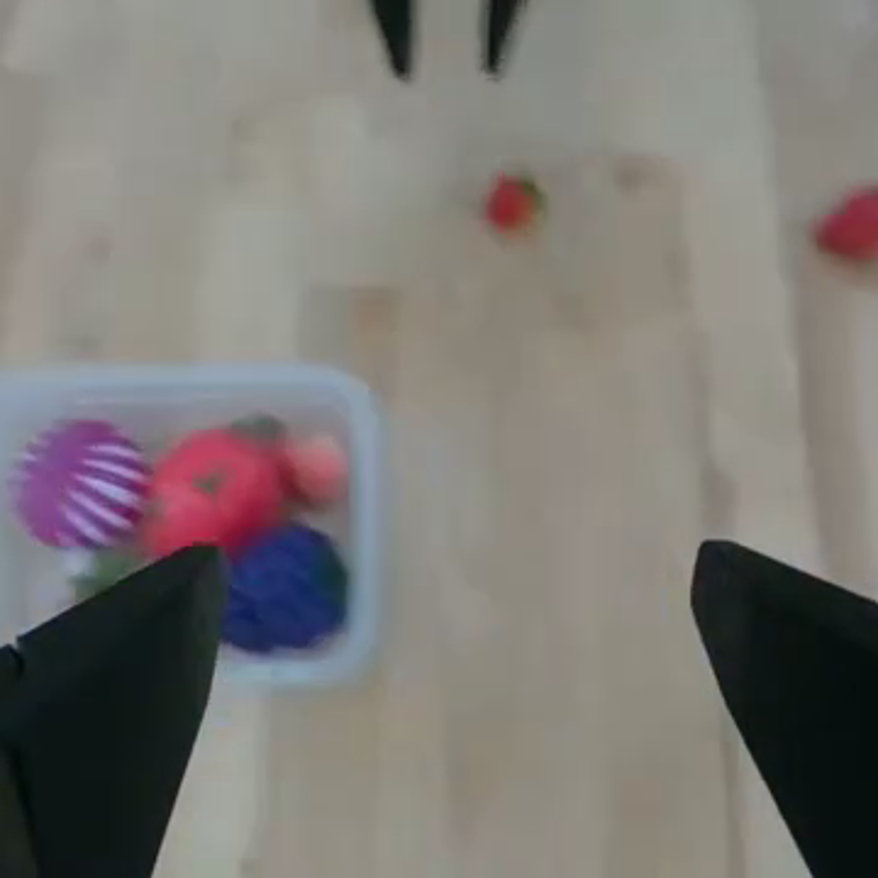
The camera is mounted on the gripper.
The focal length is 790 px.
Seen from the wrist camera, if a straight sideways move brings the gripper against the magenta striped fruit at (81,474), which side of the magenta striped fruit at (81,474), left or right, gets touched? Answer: Right
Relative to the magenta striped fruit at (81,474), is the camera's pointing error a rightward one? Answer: Yes
